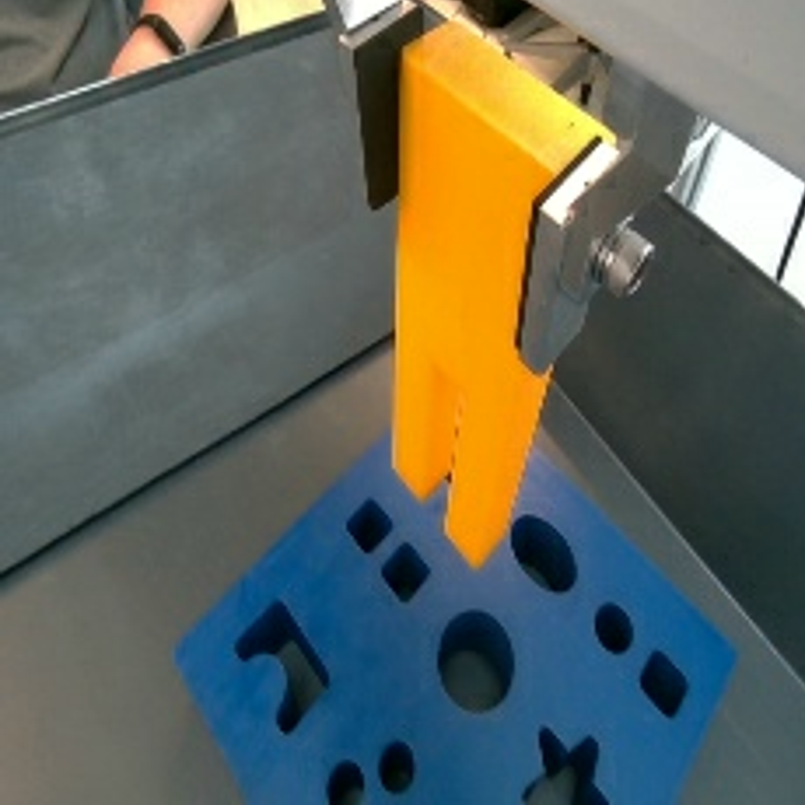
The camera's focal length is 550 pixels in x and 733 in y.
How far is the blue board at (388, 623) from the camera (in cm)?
31.9
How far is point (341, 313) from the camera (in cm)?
46.5
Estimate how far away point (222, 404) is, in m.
0.42
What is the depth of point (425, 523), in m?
0.34
